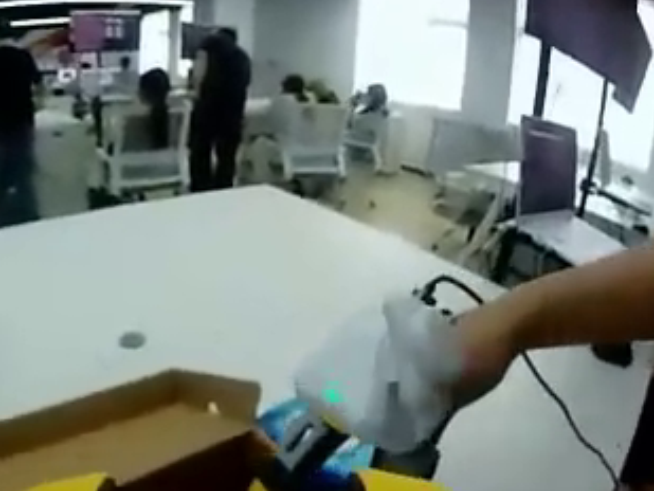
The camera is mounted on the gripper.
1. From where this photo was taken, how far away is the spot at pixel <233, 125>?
About 311.8 centimeters.
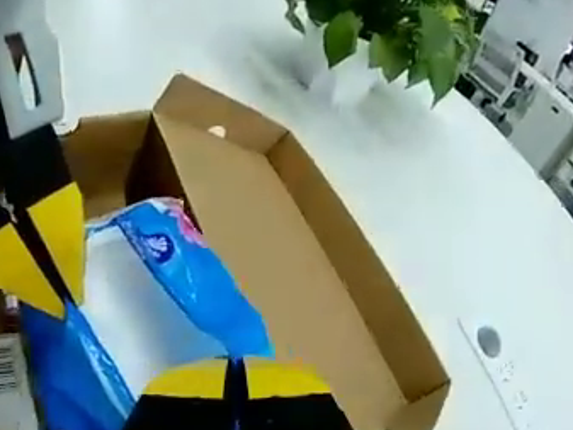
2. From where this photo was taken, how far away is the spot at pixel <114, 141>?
About 27.1 centimeters.
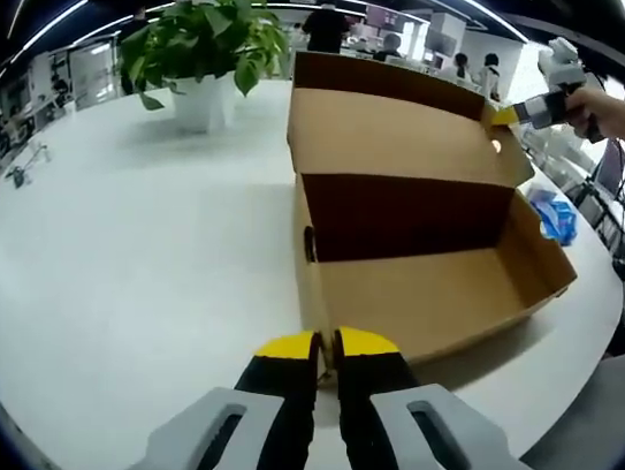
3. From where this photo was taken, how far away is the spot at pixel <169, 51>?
About 25.7 centimeters.
